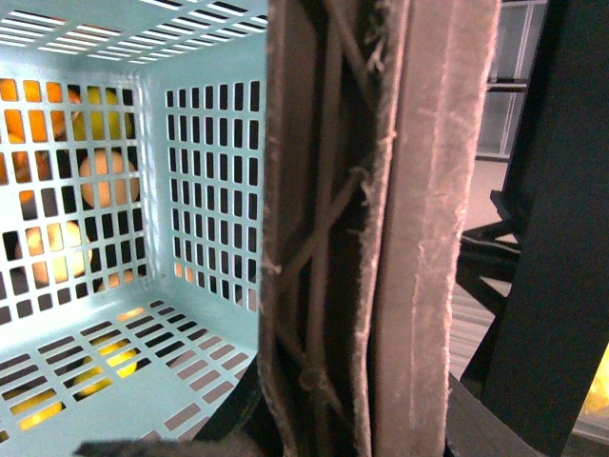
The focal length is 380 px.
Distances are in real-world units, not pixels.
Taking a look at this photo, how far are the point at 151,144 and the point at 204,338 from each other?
0.581 ft

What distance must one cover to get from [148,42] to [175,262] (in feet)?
0.640

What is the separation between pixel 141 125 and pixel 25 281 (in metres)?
0.155

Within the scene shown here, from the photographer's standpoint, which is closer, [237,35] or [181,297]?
[237,35]

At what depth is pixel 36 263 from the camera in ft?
0.967

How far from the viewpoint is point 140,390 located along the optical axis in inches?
10.50

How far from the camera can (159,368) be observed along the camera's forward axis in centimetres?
28.6

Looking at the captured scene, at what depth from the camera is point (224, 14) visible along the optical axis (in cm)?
20.2

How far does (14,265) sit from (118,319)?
0.092m

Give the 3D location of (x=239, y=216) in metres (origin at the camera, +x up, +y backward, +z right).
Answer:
(0.014, -0.309, -0.053)

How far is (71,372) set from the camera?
0.275 metres

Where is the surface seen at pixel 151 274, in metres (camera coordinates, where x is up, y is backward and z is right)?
(-0.040, -0.369, -0.149)

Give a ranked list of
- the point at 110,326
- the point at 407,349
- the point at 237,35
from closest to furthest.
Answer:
the point at 407,349, the point at 237,35, the point at 110,326

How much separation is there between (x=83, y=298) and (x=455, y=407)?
0.334 m

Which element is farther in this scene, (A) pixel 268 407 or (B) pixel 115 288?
(B) pixel 115 288

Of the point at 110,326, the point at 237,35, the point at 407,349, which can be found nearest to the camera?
the point at 407,349

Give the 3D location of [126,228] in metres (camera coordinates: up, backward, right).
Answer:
(0.005, -0.348, -0.164)

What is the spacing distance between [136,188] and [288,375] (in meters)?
0.312

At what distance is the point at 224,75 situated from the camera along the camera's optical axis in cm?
28.2

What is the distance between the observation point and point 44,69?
0.873 ft

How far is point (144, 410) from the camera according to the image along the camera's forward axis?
0.253 metres

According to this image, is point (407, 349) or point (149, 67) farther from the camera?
point (149, 67)

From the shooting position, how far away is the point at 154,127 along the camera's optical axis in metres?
0.332
